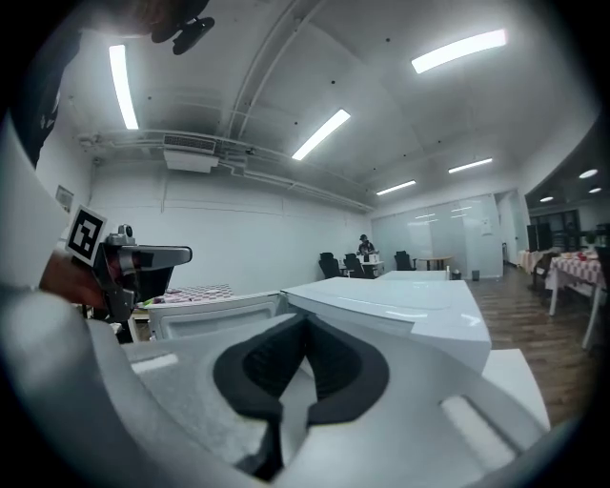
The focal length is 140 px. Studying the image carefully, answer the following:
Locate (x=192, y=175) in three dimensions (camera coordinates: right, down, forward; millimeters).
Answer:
(-2492, -1478, 2504)

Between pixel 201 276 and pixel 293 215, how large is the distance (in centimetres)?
269.4

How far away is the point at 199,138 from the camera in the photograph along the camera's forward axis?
1.786 metres

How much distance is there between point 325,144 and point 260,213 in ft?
8.040

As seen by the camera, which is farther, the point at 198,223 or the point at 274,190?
the point at 274,190

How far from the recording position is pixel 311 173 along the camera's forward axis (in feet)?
14.186

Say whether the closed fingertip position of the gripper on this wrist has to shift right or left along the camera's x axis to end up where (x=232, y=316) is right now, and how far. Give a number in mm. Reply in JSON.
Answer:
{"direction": "left", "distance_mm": 191}

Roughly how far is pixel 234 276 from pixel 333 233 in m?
3.297

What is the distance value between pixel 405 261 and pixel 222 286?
545.2 cm

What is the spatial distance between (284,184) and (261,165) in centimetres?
80.5

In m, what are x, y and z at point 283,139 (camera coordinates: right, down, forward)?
(-0.534, -2.482, 2.996)

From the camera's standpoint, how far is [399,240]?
5010 millimetres

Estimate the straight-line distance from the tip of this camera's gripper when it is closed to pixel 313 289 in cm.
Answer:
35.4

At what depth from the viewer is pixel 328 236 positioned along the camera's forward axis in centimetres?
467.8

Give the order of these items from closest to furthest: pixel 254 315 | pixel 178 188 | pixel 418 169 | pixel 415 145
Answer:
pixel 254 315 < pixel 178 188 < pixel 415 145 < pixel 418 169

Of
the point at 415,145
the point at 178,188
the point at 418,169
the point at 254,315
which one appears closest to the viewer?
the point at 254,315

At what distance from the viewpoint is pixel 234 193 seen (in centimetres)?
307.7

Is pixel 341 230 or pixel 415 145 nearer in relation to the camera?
pixel 415 145

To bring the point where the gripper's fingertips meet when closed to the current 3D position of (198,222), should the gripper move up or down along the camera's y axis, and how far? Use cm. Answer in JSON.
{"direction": "up", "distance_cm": 48.2}

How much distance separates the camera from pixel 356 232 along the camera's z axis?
5714 millimetres

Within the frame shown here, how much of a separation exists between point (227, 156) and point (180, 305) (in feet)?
10.268

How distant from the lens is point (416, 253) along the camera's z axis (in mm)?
4478

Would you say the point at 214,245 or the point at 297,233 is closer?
the point at 214,245

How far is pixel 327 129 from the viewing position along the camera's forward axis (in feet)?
5.881

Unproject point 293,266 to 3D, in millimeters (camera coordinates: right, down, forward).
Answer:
(-341, 616, 3789)

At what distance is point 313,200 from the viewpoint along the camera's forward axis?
14.728ft

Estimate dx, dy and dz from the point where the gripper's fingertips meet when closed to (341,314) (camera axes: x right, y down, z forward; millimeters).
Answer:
(80, 92, 167)
